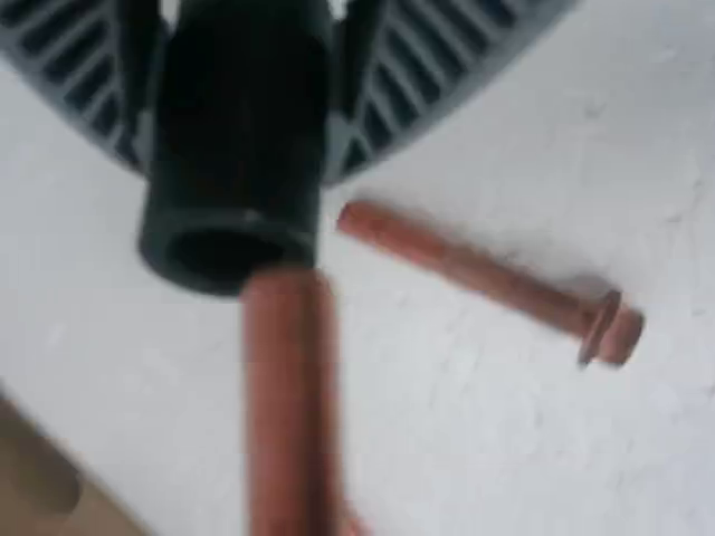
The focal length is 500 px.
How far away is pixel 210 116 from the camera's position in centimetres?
7.7

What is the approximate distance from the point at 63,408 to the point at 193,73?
0.185 metres

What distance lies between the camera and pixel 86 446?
0.200 metres

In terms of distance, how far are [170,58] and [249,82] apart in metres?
0.014

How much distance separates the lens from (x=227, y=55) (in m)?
0.079

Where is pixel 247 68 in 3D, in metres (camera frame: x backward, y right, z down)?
(-0.079, -0.019, -0.031)

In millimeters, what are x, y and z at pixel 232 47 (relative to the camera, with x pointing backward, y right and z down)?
(-79, -21, -35)

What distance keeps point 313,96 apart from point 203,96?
0.68 inches

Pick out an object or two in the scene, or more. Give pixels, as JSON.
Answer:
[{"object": "black sleeve", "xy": [241, 145]}]

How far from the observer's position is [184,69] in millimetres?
80

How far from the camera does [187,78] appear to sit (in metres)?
0.080

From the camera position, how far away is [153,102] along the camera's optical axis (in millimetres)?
81

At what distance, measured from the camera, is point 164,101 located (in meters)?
0.080

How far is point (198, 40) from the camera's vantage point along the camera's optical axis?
0.080 metres
